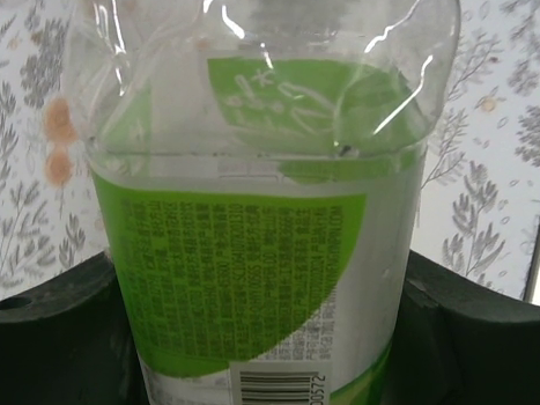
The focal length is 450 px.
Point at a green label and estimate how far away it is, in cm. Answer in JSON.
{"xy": [223, 273], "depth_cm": 6.7}
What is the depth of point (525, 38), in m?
0.295
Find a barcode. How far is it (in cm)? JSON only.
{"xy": [280, 404], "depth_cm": 8.0}
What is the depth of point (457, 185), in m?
0.304
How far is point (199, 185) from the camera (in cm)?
6.3
